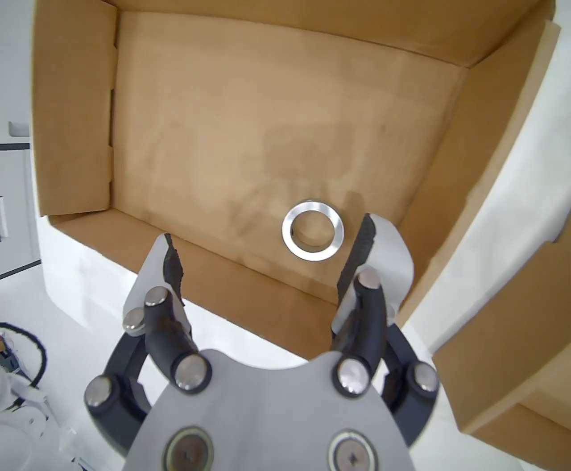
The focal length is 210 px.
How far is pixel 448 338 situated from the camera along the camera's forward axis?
17.9cm

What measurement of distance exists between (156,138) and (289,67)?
0.473ft

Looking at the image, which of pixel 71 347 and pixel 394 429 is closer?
pixel 394 429

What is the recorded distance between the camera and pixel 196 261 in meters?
0.21

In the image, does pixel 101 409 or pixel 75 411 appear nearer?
pixel 101 409

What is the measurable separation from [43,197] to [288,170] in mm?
229

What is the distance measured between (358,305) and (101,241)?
23.2cm

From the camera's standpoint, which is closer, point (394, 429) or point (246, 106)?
point (394, 429)

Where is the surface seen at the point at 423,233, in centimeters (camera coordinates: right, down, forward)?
(9.0, 0.3, 12.5)

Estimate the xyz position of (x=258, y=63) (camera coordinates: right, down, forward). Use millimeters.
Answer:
(-12, -129, 163)

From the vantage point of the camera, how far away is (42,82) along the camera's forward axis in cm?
16.1

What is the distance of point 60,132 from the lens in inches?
7.32

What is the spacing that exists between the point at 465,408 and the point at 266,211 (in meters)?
0.21

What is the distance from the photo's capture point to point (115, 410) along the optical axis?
0.198 feet

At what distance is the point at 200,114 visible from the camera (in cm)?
19.1

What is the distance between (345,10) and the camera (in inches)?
4.81

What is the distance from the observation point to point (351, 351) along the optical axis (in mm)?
64
